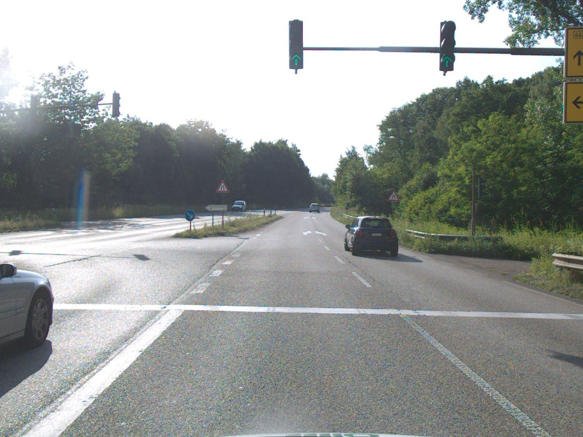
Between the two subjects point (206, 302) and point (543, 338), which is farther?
point (206, 302)

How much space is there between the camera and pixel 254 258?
1915cm

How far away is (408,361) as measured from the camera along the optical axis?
6191 millimetres

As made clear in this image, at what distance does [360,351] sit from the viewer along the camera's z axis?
6.59m

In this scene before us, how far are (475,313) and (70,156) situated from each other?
50232mm

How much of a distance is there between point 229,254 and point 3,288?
588 inches

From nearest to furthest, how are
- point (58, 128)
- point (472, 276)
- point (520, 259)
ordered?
point (472, 276) < point (520, 259) < point (58, 128)

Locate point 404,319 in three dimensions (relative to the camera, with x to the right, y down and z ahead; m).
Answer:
(1.69, 1.44, 8.79)

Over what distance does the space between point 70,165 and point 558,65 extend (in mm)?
51687

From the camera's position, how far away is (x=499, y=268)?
18042 millimetres

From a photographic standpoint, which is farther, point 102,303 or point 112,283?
point 112,283

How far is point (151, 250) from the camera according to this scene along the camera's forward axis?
21.5m

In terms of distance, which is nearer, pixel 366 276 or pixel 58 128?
pixel 366 276

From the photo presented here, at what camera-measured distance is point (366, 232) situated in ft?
69.2

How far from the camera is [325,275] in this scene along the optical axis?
48.3ft

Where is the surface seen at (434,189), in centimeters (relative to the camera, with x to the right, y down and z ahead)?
(1420, -276, 5830)

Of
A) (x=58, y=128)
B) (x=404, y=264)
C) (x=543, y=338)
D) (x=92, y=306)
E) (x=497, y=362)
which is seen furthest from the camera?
(x=58, y=128)

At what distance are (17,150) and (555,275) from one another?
45912mm

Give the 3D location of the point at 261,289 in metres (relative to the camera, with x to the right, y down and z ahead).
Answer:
(-0.60, 1.35, 11.81)

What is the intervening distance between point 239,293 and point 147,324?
3254 millimetres

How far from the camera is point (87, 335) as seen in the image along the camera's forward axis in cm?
740

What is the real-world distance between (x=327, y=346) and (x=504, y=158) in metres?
35.4

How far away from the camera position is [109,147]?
54682mm
